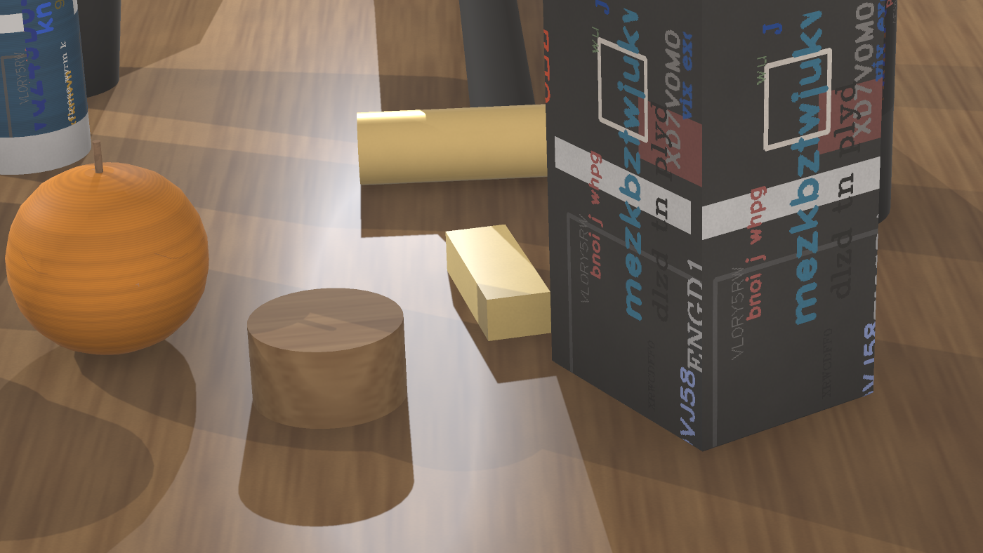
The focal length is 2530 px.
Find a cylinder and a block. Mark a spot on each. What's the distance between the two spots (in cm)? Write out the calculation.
Cylinder: at (327, 358), depth ≈ 74.3 cm
Block: at (498, 283), depth ≈ 81.2 cm
Difference across the image ≈ 5.5 cm
Depth difference = 81.2 - 74.3 = 6.9 cm
Total distance = sqrt(difference across the image^2 + depth difference^2) = sqrt(5.5^2 + 6.9^2) = 8.8 cm
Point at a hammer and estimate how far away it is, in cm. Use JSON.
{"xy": [472, 132], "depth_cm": 92.2}
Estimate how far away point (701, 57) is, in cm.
68.2
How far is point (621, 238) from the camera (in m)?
0.738
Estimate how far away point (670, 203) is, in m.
0.712
